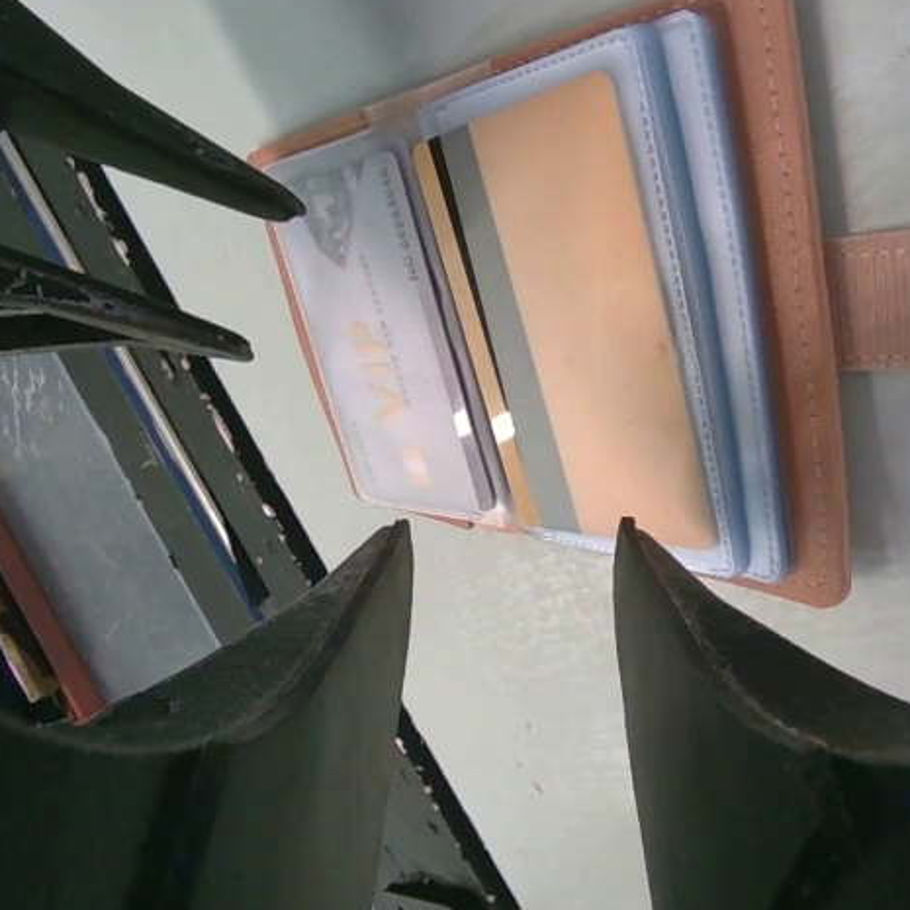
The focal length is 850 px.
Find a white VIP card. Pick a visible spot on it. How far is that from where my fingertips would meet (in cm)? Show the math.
Where the fingertips would meet: pixel (511, 542), depth ≈ 14.9 cm
White VIP card: pixel (355, 251), depth ≈ 20.2 cm
Ahead = object depth - fingertip depth = 20.2 - 14.9 = 5.3 cm
Right of the fingertips ≈ -3.8 cm
Down from the fingertips ≈ -6.4 cm
Straight-line distance = √(ahead² + right² + down²) = √(5.3² + (-3.8)² + (-6.4)²) = 9.1 cm
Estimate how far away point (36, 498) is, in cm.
55.3
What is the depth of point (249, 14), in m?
0.208
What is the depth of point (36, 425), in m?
0.479
